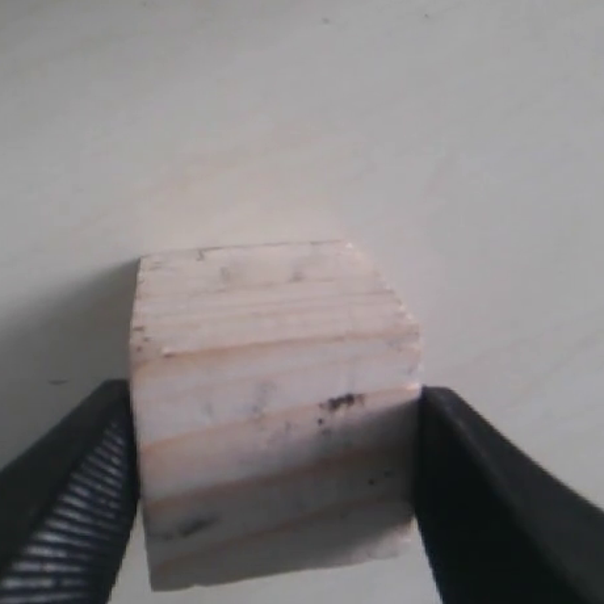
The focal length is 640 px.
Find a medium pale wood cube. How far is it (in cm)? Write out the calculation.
Pixel: (275, 353)
Endpoints: (137, 423), (414, 400)
Size in the image = √((414 − 137)² + (423 − 400)²) = 278 px
True size ≈ 4.5 cm
Distance from the camera = focal length × true size / size in the image = 640 × 4.5 / 278 = 10.4 cm
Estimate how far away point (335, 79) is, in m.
0.137
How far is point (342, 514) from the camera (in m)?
0.076
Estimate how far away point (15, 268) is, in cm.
14.0
